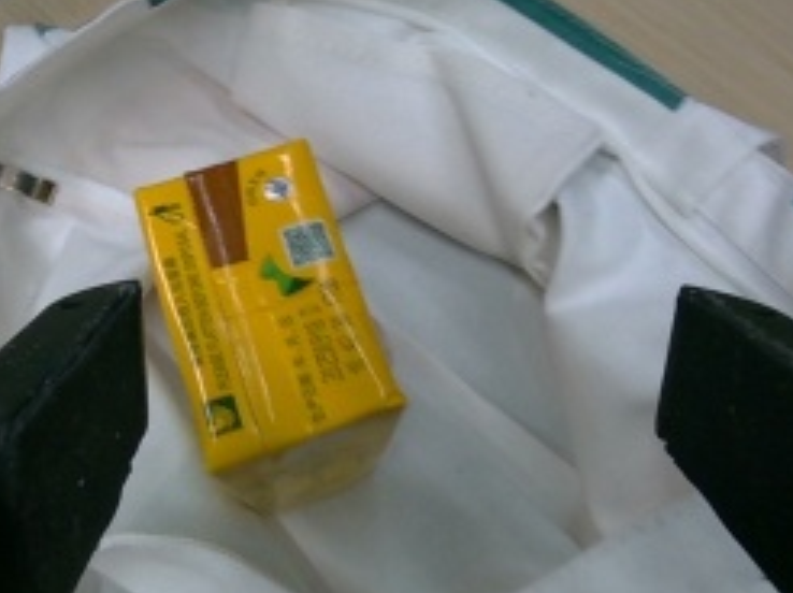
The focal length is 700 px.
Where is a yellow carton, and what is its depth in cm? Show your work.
Pixel: (272, 317)
Opposite edges: (222, 165), (308, 439)
Apparent size = sqrt((308 - 222)^2 + (439 - 165)^2) = 287 px
Real size: about 6.1 cm
Distance from the camera = focal length * real size / apparent size = 700 * 6.1 / 287 = 14.9 cm
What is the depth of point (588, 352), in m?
0.215
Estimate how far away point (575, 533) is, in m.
0.227
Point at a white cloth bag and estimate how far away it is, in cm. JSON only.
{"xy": [459, 204], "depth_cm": 25.1}
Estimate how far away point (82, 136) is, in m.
0.258
